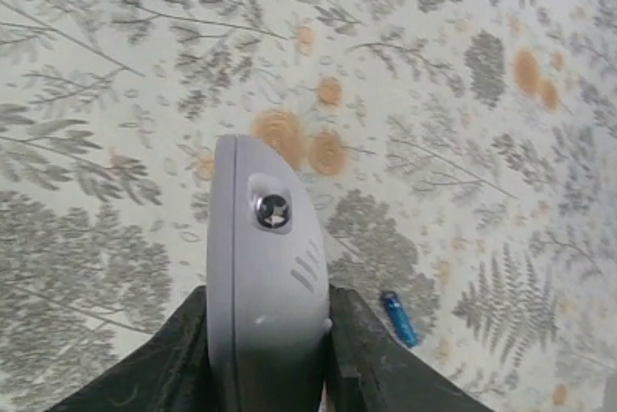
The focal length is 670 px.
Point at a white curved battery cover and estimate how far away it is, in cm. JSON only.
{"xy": [268, 296], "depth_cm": 10.5}
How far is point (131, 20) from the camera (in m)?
0.34
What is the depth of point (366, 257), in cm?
44.4
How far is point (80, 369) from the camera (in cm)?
31.7
